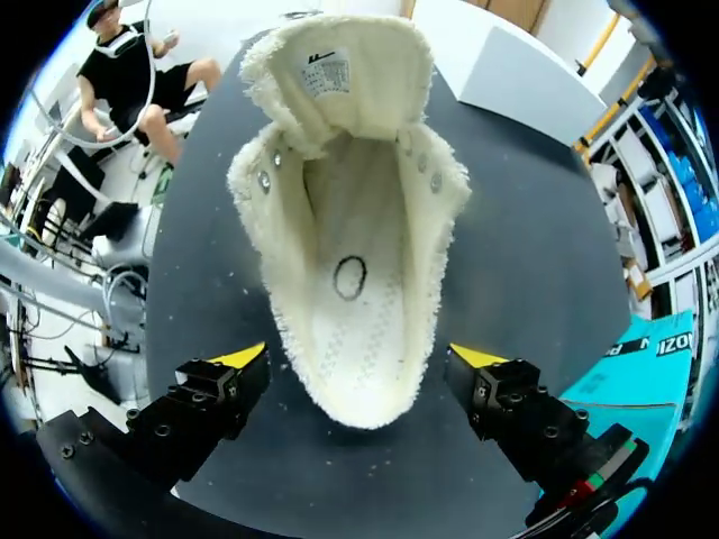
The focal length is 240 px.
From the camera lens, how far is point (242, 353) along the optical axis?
93 millimetres

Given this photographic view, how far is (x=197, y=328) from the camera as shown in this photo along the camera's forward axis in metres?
0.149

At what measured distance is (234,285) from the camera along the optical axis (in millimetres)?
162

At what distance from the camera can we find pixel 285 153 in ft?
0.359

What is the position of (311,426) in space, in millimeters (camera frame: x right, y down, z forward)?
(-33, 112, 138)

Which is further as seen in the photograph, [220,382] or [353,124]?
[353,124]

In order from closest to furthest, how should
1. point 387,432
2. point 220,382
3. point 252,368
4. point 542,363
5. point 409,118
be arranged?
point 220,382 → point 252,368 → point 409,118 → point 387,432 → point 542,363

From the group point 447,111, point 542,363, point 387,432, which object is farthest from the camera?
point 447,111

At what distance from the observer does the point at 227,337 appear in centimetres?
15.0

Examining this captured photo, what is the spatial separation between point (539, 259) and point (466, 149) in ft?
0.478

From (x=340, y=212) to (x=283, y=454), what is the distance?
0.620 feet

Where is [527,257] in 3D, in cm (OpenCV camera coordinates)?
(16.8, -0.9, 19.5)

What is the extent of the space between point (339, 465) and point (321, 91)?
243 millimetres

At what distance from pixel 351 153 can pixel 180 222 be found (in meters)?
0.170

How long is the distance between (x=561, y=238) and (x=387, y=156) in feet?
0.754

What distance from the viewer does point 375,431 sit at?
0.140m

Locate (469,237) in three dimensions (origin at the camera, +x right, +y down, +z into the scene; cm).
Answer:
(9.7, -2.6, 19.4)

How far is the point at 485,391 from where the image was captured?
0.066 meters

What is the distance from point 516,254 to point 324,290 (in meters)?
0.181

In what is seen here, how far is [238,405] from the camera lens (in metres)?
0.071

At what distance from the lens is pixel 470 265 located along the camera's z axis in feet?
0.608

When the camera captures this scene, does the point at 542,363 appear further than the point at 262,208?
Yes
